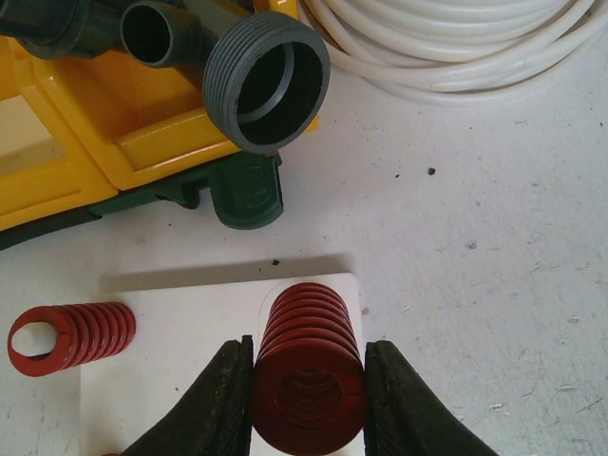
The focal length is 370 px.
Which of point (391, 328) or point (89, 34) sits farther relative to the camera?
point (391, 328)

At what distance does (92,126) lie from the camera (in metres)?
0.184

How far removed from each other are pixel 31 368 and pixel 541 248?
0.257m

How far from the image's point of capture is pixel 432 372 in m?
0.200

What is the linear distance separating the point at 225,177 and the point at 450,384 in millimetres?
167

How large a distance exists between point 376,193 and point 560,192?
4.07 inches

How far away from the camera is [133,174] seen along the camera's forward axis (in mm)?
201

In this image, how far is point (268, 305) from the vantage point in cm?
20.2

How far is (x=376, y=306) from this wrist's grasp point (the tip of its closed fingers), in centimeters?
11.9

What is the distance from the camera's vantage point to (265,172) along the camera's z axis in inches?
8.10

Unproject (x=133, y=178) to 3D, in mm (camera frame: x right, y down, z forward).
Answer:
(-97, -30, 202)

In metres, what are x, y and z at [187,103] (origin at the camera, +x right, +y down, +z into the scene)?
(-0.078, -0.083, 0.236)

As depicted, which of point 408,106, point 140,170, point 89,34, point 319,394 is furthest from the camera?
point 408,106

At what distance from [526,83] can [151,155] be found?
0.720ft

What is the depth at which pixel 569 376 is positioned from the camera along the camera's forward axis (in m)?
0.192

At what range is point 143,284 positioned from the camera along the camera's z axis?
0.739ft

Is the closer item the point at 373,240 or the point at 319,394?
the point at 319,394

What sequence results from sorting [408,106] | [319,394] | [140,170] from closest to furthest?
[319,394] < [140,170] < [408,106]

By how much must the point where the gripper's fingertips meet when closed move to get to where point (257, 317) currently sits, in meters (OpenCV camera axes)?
(-0.029, 0.013, 0.106)

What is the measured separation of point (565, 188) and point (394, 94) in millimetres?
112

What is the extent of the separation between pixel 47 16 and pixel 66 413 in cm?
21.0

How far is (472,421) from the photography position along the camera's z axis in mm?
194

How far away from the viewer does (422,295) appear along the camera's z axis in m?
0.207

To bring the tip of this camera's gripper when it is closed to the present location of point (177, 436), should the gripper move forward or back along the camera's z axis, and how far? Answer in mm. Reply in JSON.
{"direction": "back", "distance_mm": 41}

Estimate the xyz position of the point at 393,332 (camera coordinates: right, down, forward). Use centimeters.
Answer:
(4.6, 5.5, 20.5)

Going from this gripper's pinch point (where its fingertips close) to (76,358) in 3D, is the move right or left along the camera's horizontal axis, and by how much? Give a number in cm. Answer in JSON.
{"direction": "left", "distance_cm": 10.5}

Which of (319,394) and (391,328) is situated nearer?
(319,394)
